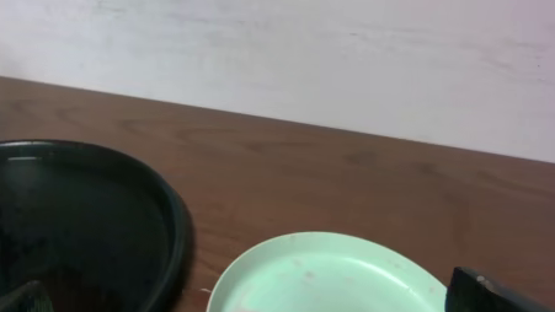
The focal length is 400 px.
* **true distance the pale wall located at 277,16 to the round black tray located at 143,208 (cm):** 33.4
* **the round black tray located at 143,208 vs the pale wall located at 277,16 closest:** round black tray
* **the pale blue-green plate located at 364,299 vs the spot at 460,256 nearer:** pale blue-green plate located at 364,299
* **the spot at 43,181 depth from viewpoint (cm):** 41.8
